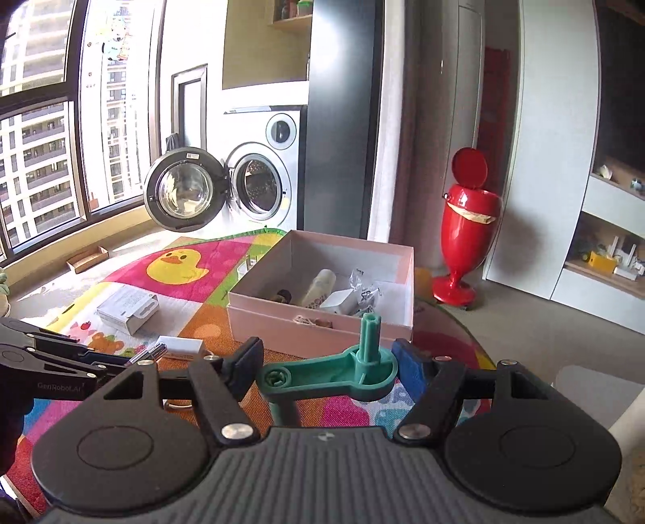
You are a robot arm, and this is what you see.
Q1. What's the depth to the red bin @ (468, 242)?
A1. Approximately 116.1 cm.

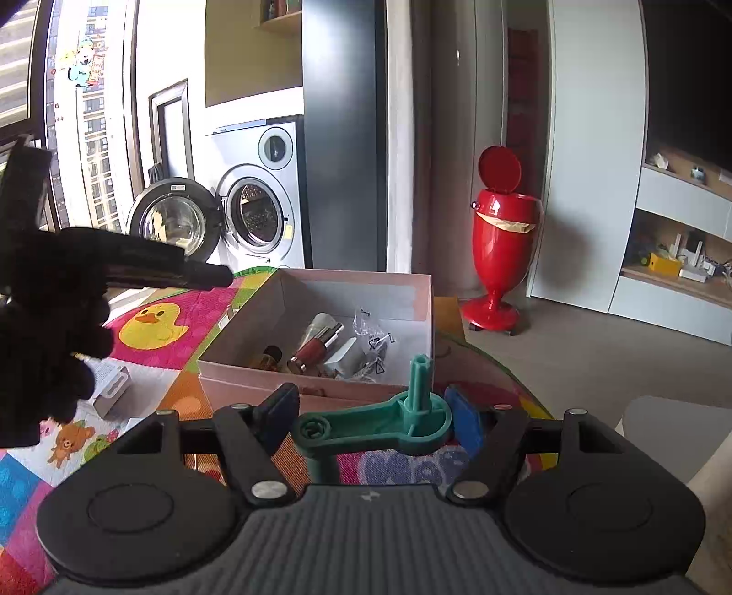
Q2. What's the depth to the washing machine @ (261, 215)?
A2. Approximately 161.9 cm.

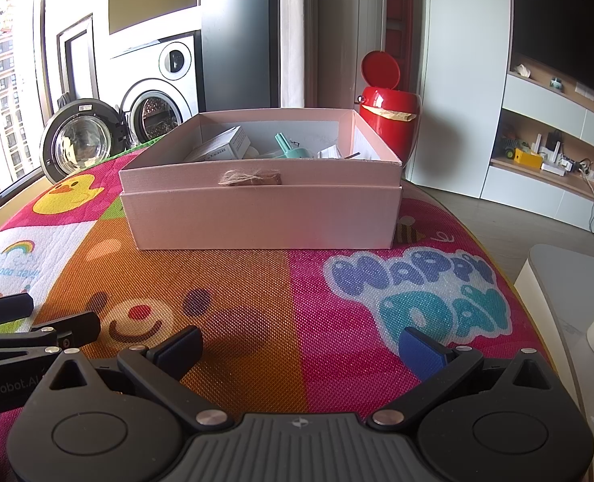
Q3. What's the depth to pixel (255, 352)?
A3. Approximately 14.9 cm.

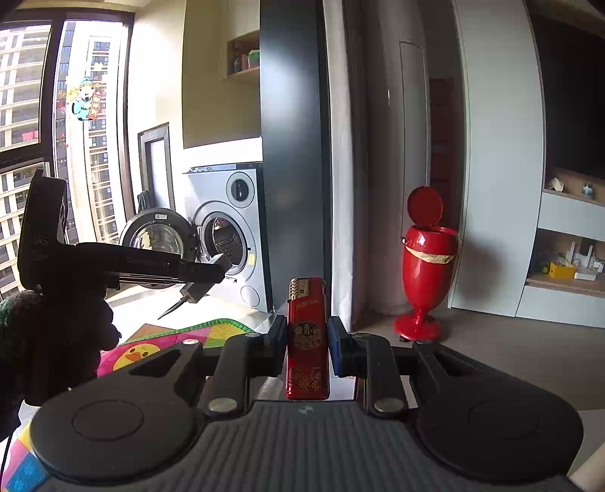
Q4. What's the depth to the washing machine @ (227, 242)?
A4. Approximately 168.6 cm.

